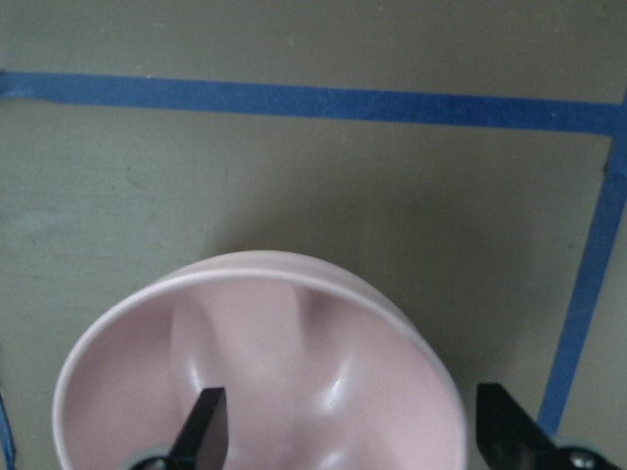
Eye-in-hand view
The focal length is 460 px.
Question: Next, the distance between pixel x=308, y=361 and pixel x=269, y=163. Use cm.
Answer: Approx. 8.0 cm

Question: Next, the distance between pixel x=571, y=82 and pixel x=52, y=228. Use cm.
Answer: Approx. 18.9 cm

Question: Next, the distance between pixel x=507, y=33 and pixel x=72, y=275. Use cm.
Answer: Approx. 17.8 cm

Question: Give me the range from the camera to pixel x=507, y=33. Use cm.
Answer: Approx. 14.2 cm

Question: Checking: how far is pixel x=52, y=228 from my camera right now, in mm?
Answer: Approx. 171 mm

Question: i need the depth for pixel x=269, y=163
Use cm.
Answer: Approx. 15.9 cm

